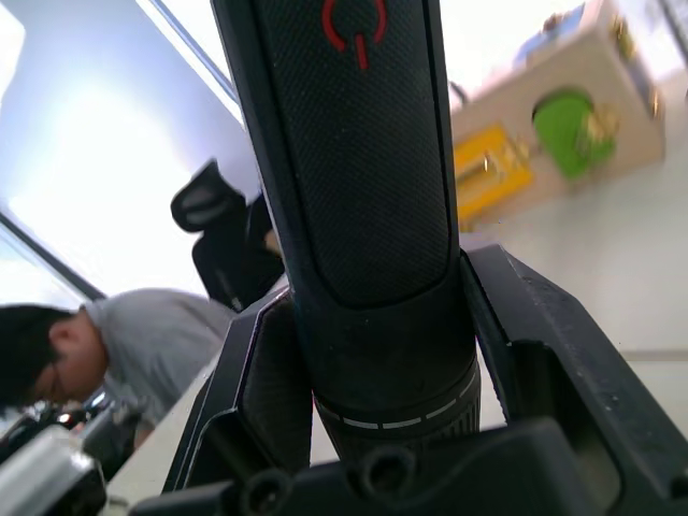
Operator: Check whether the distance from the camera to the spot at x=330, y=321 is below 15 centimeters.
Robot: yes
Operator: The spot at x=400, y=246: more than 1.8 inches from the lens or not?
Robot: yes
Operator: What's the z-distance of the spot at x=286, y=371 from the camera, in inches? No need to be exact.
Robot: 3 inches
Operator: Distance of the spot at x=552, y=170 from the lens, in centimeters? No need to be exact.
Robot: 39 centimeters
